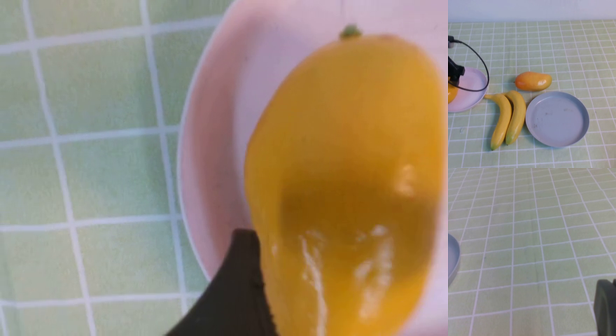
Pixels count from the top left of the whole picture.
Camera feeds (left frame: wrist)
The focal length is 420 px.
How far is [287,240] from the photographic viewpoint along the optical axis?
0.13 m

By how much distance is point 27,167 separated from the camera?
0.20m

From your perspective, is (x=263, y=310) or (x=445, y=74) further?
(x=445, y=74)

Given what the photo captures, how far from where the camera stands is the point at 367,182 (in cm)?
12.2

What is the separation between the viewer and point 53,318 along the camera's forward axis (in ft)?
0.71

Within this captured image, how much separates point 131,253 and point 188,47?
0.325 feet

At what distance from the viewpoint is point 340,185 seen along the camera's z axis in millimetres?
123

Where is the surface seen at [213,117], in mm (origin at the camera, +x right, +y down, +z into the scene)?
(-3, -22, 167)

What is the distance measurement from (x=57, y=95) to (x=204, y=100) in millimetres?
71

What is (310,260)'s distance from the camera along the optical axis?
0.13 meters

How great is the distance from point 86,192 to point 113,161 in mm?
21

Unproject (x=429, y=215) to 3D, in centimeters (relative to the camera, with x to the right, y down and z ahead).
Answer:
(6.2, 1.2, 12.6)

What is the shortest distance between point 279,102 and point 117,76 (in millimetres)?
81

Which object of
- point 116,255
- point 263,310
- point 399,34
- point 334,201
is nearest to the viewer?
point 263,310

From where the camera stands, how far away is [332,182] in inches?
4.86

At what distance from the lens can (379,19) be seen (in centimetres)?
15.9

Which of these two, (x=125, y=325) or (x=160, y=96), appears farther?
(x=125, y=325)

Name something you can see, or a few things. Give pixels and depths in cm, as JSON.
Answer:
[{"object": "mango", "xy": [350, 175], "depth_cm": 12.2}]
